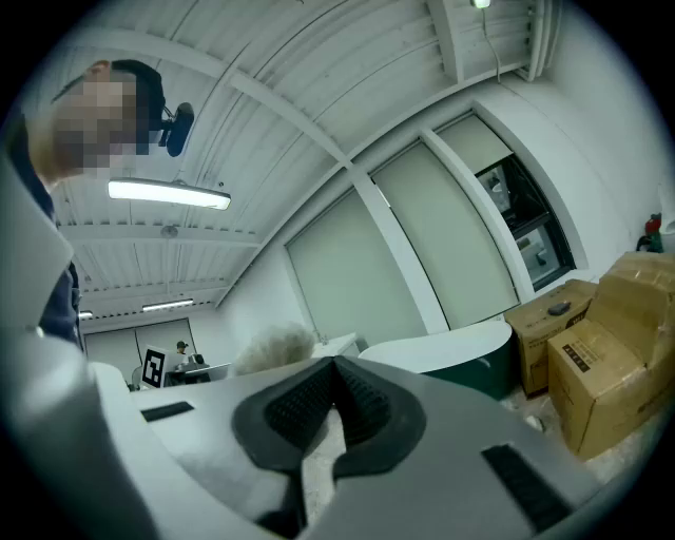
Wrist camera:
estimated 3D distance, the surface at (458, 369) to the surface at (415, 335): 2.7 feet
estimated 3D distance, the surface at (407, 249) to the surface at (379, 392): 5.3 feet
estimated 3D distance, the surface at (421, 167) to the surface at (382, 219): 2.6 feet
the surface at (415, 335) depth value: 5.2 feet
nearer the camera, the surface at (379, 392) or the surface at (382, 219): the surface at (379, 392)
the surface at (458, 369) vs the surface at (407, 249) closest: the surface at (458, 369)
the surface at (386, 267) z-depth: 5.7 feet
